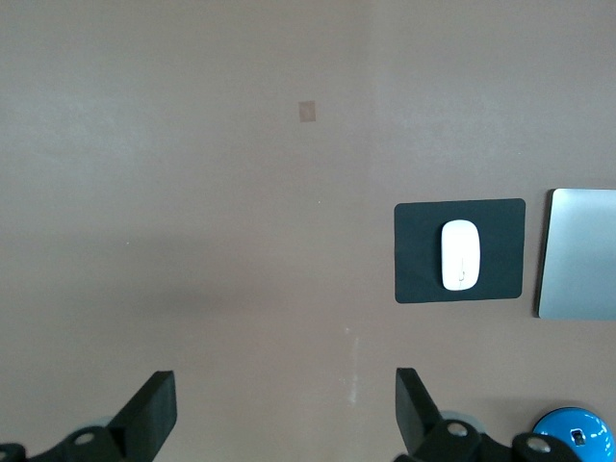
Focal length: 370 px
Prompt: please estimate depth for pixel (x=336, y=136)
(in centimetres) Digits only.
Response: 56.0

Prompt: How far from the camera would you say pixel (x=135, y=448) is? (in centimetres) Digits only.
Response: 11.7

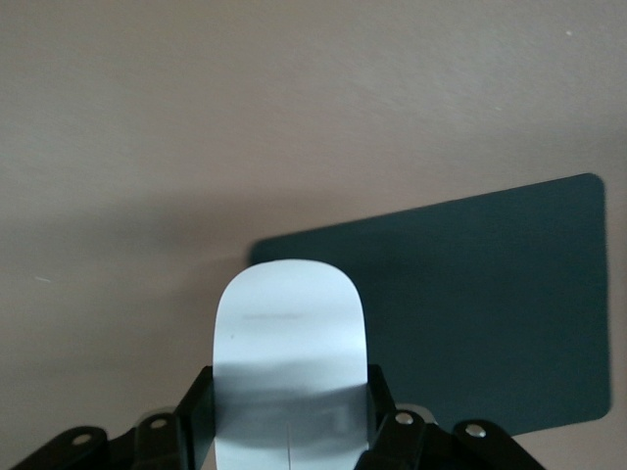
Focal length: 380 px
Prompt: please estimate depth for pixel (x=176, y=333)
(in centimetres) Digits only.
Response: 22.5

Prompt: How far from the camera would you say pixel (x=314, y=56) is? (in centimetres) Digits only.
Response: 19.3

